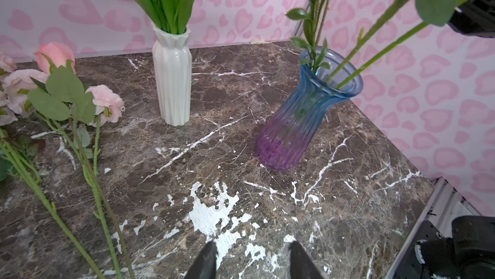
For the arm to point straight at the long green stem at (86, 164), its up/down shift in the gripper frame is 0.068 m down.
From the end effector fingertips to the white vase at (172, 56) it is 0.283 m.
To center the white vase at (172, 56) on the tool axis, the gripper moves 0.122 m left and 0.076 m up.
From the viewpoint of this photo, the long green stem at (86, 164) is 0.291 m away.
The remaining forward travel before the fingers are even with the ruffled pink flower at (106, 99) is 0.277 m.
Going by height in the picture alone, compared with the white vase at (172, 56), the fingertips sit lower.
